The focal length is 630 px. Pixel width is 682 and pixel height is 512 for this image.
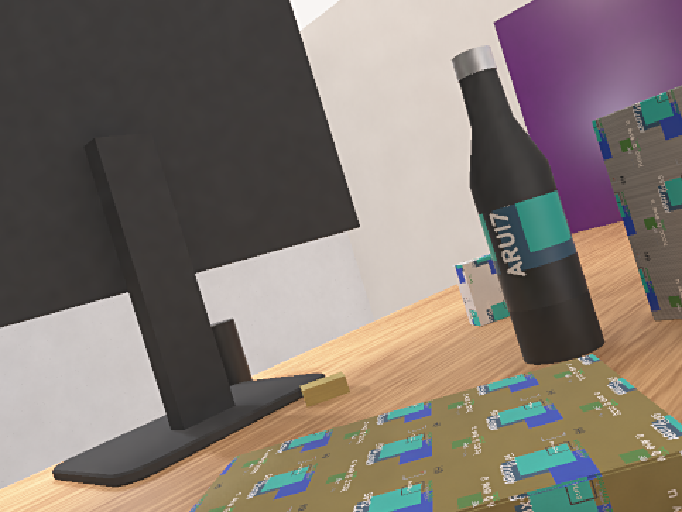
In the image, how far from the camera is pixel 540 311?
0.437 meters

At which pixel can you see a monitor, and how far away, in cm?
(102,208), 58.9 cm

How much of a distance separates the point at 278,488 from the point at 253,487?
2.1cm

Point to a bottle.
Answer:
(524, 223)

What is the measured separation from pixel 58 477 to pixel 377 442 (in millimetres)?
372

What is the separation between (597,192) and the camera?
137.4cm

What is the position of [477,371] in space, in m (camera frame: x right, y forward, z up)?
(0.105, 0.483, -0.089)

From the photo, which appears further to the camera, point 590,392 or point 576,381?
point 576,381

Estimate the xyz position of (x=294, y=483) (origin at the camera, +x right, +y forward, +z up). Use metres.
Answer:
(-0.022, 0.311, -0.109)

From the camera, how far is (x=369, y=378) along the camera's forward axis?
1.916 feet

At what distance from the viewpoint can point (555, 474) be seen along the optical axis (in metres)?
0.227

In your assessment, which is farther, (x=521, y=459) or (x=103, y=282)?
(x=103, y=282)

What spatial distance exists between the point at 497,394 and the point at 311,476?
11.0 cm

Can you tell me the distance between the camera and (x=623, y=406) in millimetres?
268

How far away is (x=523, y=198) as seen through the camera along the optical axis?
17.01 inches

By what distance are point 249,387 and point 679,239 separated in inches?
17.66

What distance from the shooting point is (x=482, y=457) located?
265 millimetres

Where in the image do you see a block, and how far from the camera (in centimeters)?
(325, 388), 55.2 centimeters

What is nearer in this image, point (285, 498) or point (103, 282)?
point (285, 498)

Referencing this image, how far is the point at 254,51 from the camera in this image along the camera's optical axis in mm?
747
